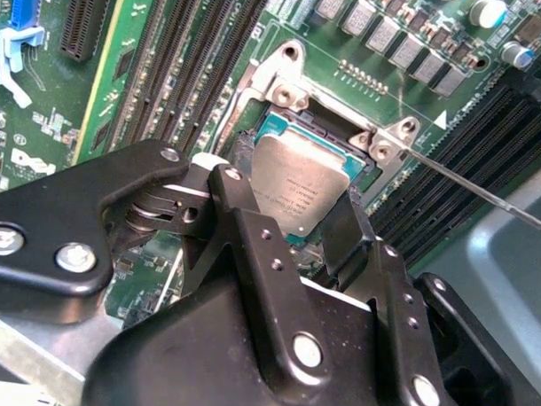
The range offset of point x=59, y=33 beyond point x=241, y=365 is 6.2cm.
The range offset of point x=199, y=149 beyond point x=467, y=323 is 4.6cm.
The range offset of point x=292, y=14 beyond point x=412, y=397 is 5.3cm.
From the lens, point x=474, y=114 is about 13.7cm away.
The estimated distance from point x=474, y=114 to point x=412, y=397 is 11.4cm.
As the crow flies, point x=292, y=14 to point x=241, y=365 is 11.0cm.
